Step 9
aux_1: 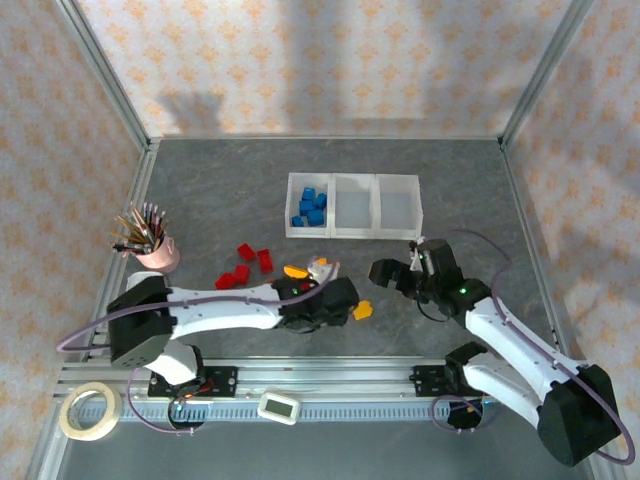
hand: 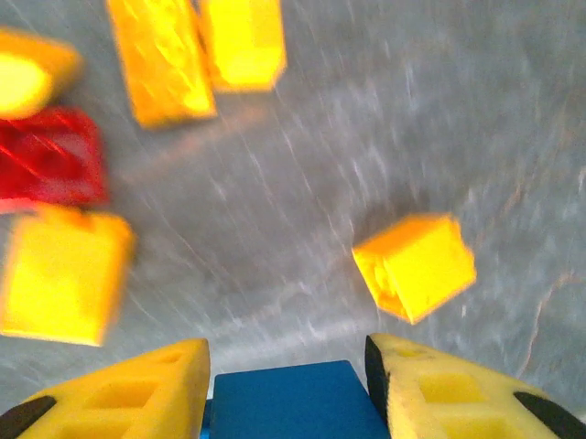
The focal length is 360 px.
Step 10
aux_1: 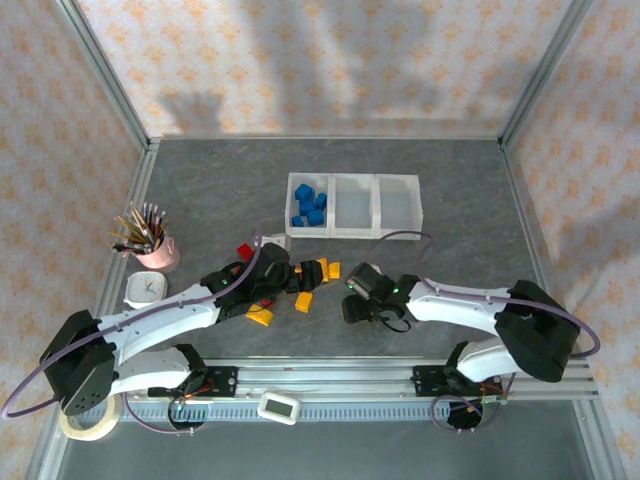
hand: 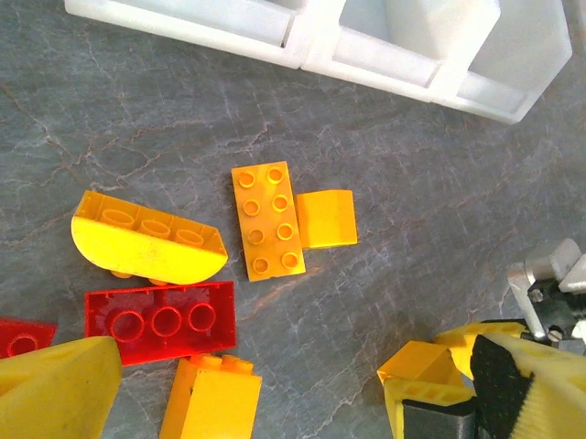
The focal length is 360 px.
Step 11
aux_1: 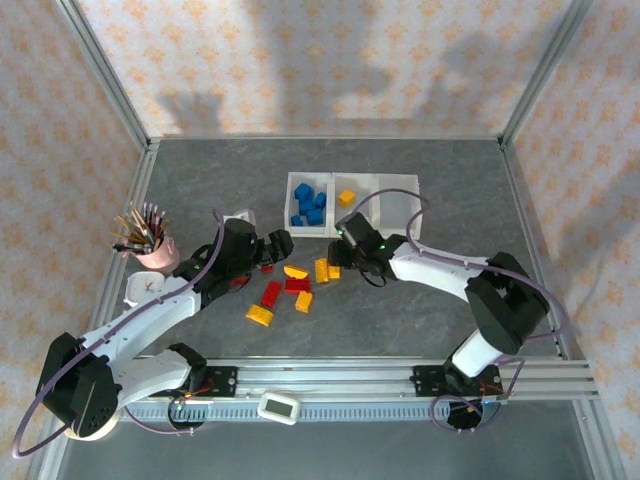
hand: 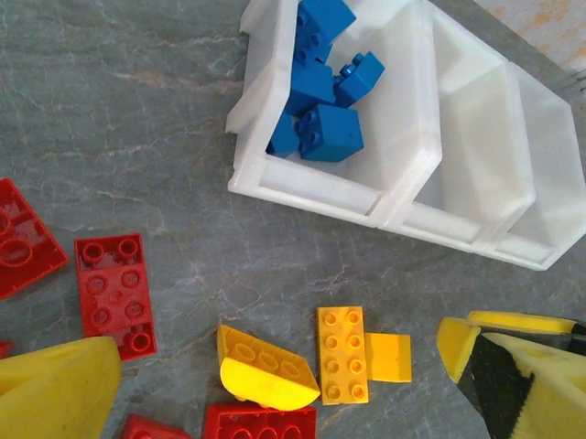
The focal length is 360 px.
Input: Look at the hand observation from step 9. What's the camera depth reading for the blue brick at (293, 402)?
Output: Approximately 9.8 cm.
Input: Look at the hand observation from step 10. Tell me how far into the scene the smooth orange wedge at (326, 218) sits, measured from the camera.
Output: Approximately 20.6 cm.
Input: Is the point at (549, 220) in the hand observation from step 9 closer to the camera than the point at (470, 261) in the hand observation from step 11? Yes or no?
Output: Yes.
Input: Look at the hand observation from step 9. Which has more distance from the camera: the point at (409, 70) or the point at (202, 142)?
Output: The point at (409, 70).
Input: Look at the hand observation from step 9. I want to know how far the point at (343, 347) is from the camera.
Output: Approximately 18.0 cm.
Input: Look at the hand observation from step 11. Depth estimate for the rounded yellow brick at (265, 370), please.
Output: Approximately 19.4 cm.
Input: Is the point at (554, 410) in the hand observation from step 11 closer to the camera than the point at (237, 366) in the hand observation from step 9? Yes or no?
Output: Yes.
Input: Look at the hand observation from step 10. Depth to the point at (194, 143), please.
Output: Approximately 20.1 cm.
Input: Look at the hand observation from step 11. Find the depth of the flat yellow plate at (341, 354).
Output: Approximately 24.5 cm.
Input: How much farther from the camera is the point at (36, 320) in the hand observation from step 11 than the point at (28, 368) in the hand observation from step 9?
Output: 3.2 cm.
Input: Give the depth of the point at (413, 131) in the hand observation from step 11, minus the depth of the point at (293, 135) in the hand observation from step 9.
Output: 7.6 cm.
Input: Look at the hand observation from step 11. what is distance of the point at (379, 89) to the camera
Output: Approximately 28.8 cm.
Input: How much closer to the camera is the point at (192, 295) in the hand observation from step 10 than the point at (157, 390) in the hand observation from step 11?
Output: 2.8 cm.
